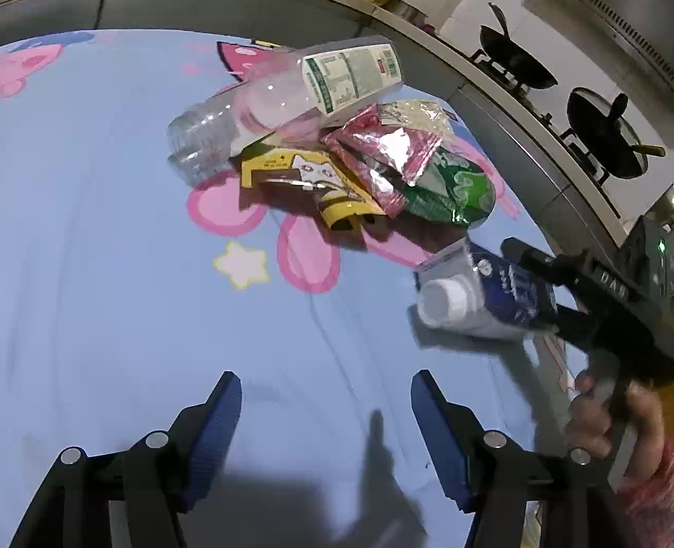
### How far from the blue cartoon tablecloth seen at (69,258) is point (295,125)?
Just about 154mm.

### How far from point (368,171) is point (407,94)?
Just about 360mm.

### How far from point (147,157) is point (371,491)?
Just about 221mm.

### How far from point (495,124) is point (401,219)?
Just about 655mm.

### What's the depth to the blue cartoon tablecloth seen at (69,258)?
The blue cartoon tablecloth seen at (69,258) sits about 109mm away.

